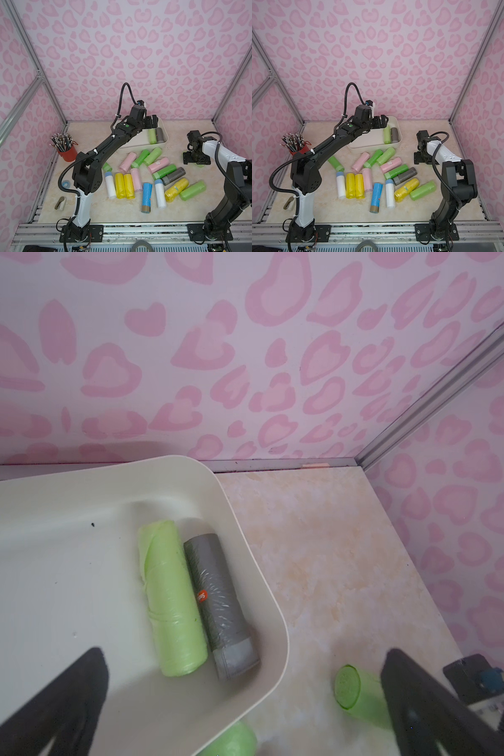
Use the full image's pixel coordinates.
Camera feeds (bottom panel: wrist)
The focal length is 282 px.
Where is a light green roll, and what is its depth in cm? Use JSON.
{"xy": [174, 601], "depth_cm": 28.3}
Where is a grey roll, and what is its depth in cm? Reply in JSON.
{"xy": [219, 601], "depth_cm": 31.0}
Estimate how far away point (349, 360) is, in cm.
39.4
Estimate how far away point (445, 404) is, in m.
0.529
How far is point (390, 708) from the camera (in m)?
0.091
